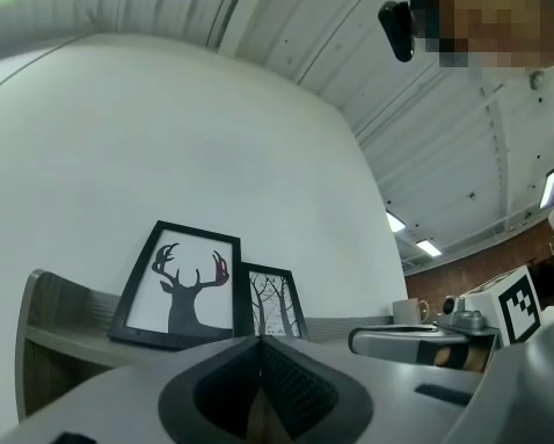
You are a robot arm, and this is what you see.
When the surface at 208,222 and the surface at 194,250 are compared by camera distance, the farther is the surface at 208,222.
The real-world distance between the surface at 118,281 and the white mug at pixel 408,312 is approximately 68.9 cm.
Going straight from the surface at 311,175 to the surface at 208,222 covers 40.7 cm.
